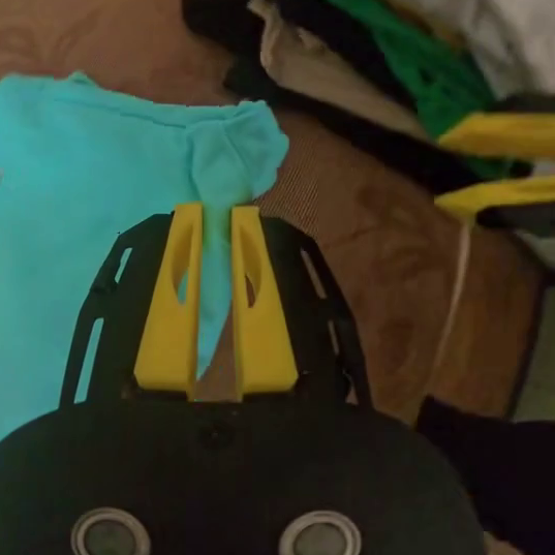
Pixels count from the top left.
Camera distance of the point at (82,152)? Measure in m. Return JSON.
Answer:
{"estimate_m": 0.176}
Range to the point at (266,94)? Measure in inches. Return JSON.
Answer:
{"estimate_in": 8.5}
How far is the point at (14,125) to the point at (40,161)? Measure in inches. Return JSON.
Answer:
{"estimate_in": 1.8}
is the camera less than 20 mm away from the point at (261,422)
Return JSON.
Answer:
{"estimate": false}
